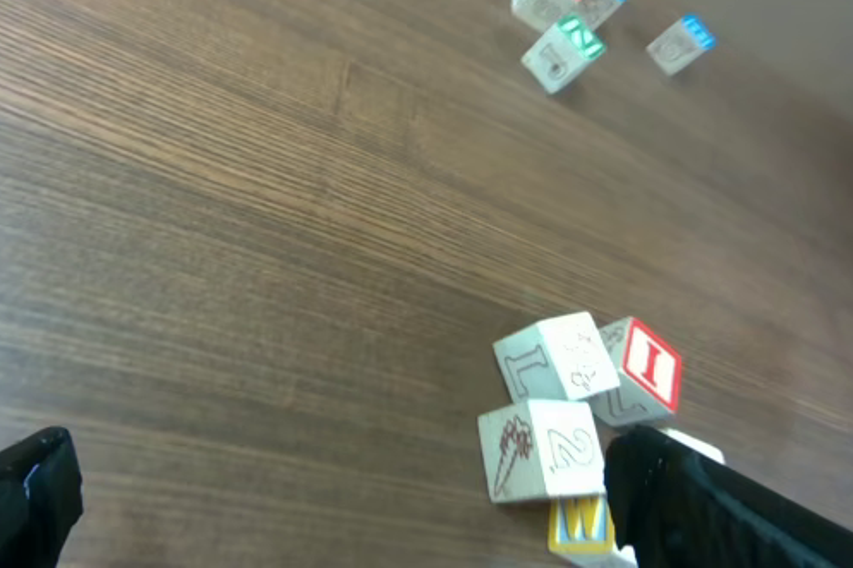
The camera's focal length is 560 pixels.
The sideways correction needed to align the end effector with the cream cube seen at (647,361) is 11.7 centimetres to the right.
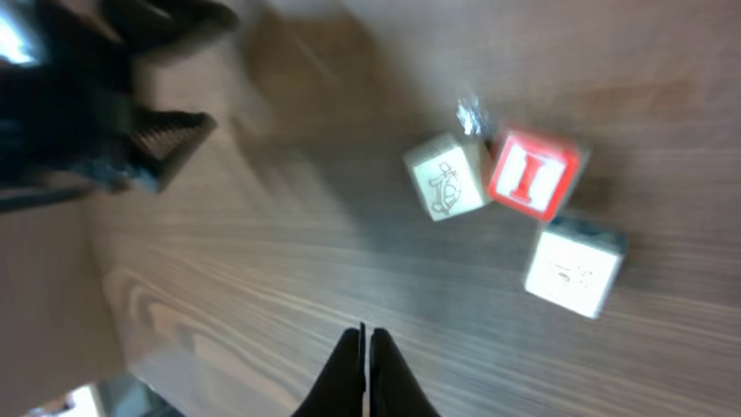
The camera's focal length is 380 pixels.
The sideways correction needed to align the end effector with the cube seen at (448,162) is 3.8 centimetres to the right.
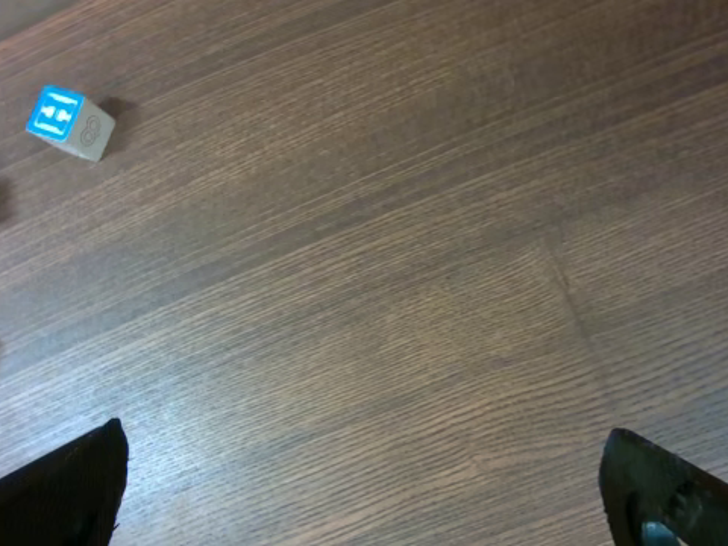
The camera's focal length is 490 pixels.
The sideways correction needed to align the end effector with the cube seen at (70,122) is 17.3 centimetres to the left.
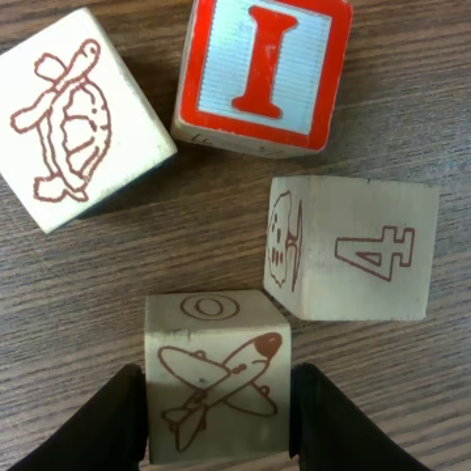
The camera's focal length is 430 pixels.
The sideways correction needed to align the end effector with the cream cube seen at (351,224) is 2.7 centimetres to the right.
